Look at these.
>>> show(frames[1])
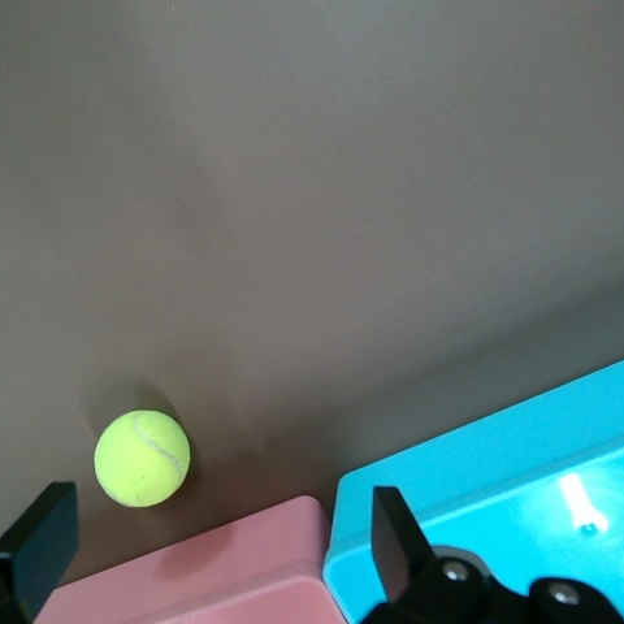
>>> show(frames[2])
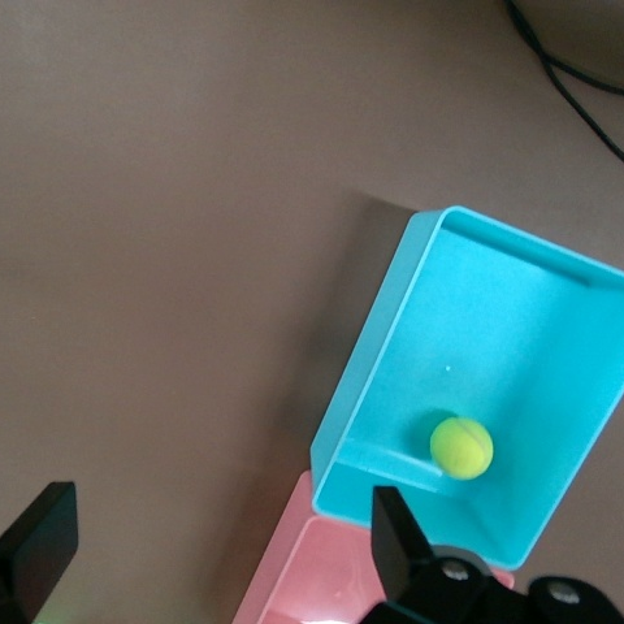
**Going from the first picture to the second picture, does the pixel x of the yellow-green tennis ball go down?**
no

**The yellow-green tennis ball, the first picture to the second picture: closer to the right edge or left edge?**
right edge

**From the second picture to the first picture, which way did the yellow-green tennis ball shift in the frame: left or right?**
left

